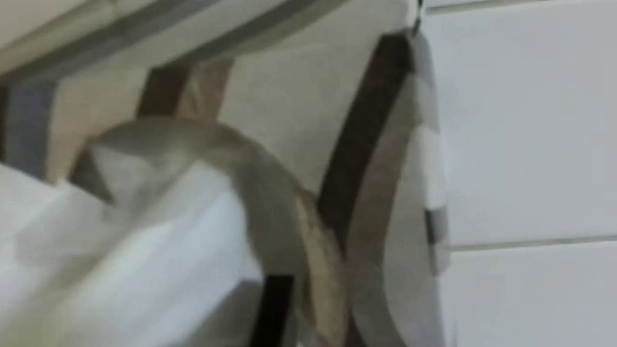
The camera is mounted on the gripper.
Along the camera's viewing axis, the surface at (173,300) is 15 centimeters out.
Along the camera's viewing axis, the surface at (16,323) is 13 centimeters out.
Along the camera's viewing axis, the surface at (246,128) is 14 centimeters out.
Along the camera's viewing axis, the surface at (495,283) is 31 centimeters out.
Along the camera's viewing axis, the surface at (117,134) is 15 centimeters out.
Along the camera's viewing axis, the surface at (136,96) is 14 centimeters out.
